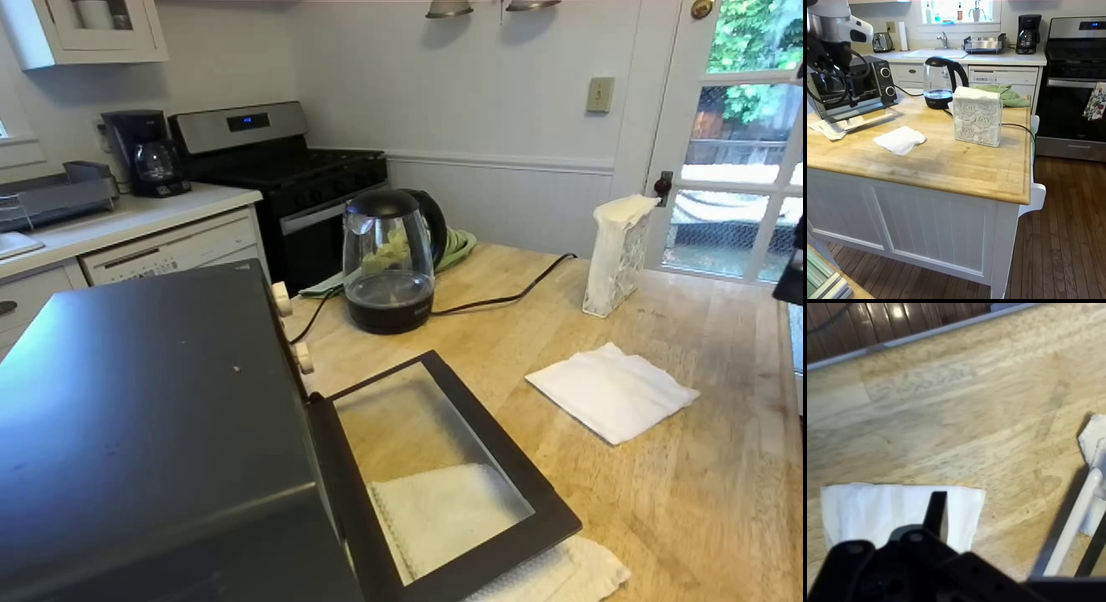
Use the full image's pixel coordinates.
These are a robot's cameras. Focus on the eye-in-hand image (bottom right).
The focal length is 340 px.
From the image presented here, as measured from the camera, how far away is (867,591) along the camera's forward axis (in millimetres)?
104

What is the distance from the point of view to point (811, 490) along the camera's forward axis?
330 millimetres

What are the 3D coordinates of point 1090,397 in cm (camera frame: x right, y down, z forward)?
(15.5, -6.4, 38.2)

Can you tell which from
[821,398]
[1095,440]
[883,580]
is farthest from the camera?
[1095,440]

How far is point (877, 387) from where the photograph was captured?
1.033ft

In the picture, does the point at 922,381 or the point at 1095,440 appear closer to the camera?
the point at 922,381

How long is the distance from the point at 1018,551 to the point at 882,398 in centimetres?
25.6

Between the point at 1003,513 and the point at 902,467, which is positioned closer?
the point at 902,467

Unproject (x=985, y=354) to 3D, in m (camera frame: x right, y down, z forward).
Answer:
(0.029, -0.097, 0.332)

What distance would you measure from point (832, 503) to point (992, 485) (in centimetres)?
17.0

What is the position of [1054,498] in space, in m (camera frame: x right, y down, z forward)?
(0.123, 0.058, 0.416)

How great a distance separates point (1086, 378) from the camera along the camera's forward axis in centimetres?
37.2

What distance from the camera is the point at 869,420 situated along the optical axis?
323mm

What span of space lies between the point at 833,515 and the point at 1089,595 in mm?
300

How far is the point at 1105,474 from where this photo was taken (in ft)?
1.373

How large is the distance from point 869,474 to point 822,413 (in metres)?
0.073

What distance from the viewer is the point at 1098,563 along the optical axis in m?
0.480

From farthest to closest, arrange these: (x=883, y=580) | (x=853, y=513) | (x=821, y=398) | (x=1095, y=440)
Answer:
(x=1095, y=440), (x=853, y=513), (x=821, y=398), (x=883, y=580)

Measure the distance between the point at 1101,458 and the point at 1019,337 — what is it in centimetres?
18.5

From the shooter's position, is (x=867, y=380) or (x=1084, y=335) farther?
(x=1084, y=335)

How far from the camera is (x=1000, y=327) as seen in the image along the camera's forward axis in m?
0.328

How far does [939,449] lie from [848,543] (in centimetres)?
24.5

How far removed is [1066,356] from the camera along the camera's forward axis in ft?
1.168
